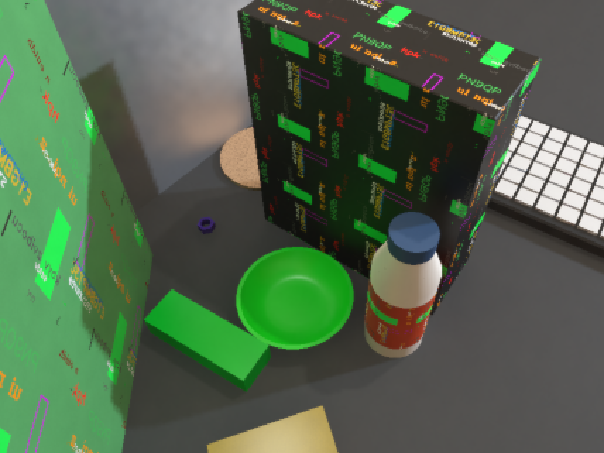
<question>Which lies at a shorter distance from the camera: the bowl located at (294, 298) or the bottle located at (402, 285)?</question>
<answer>It's the bottle.</answer>
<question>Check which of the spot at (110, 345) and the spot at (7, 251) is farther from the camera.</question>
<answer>The spot at (110, 345) lies farther out.</answer>
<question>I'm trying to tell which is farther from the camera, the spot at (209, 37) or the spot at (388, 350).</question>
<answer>I'd go with the spot at (209, 37).</answer>
